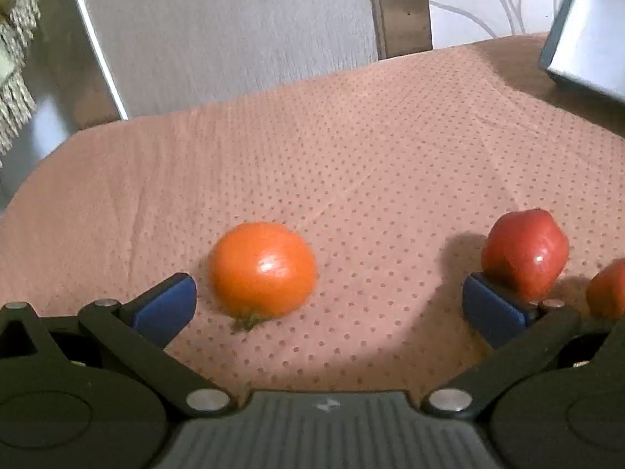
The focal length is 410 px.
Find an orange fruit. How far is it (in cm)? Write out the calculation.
Location: (264, 267)
Edges: (211, 287), (312, 253)
Span in the image = sqrt((312 - 211)^2 + (287 - 253)^2) = 107 px
True span ≈ 4.0 cm
Depth = focal length * true span / span in the image = 410 * 4.0 / 107 = 15.3 cm
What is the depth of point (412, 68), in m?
0.34
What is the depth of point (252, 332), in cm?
15.7
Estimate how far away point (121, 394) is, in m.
0.06
